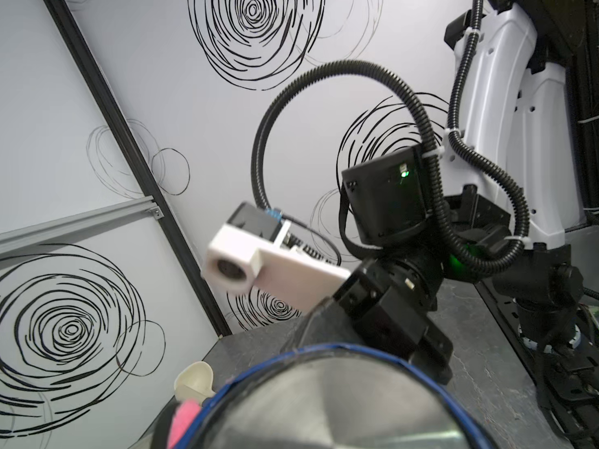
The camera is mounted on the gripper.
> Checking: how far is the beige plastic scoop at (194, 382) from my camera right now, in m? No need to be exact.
~0.59 meters
